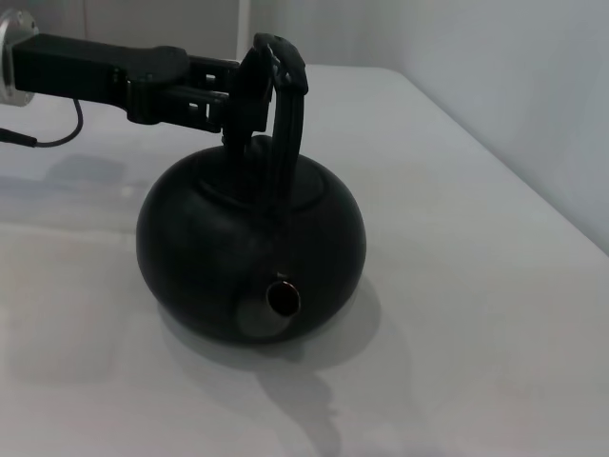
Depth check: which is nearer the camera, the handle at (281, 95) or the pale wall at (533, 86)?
The handle
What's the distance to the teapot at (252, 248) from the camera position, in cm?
27.7 centimeters
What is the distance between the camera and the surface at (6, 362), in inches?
11.7 inches
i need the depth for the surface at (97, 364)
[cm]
30.3 centimeters
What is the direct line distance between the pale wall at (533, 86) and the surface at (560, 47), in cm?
4.4 centimeters
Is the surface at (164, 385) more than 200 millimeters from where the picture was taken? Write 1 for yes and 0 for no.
1
